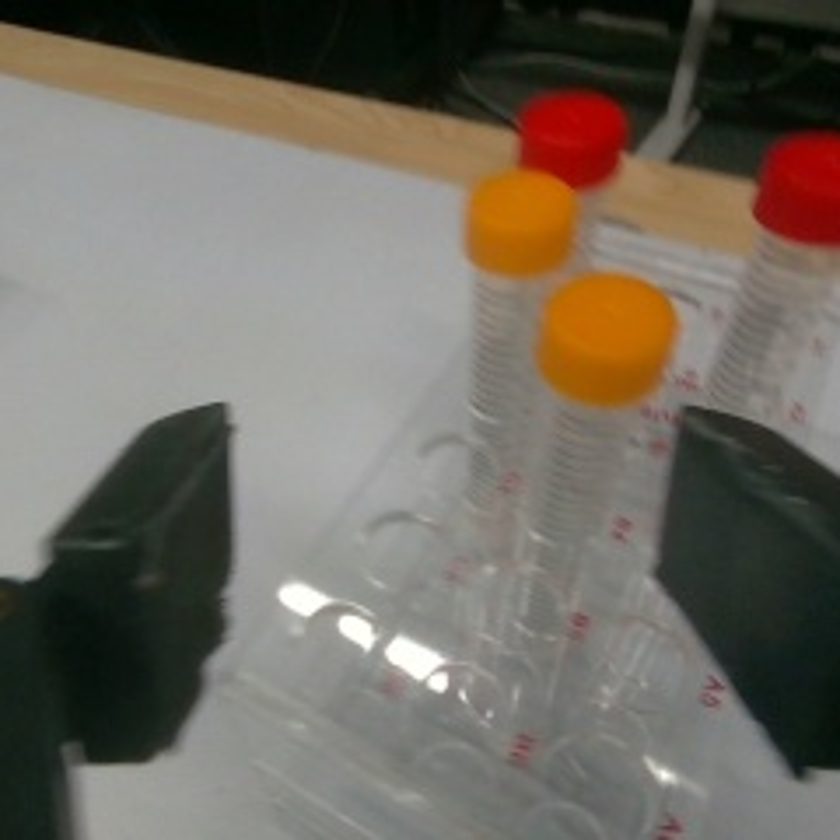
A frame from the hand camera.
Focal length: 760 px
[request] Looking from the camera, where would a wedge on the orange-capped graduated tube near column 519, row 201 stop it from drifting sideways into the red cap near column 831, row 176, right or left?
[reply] right
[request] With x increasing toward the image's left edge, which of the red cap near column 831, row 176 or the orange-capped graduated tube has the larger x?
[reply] the orange-capped graduated tube
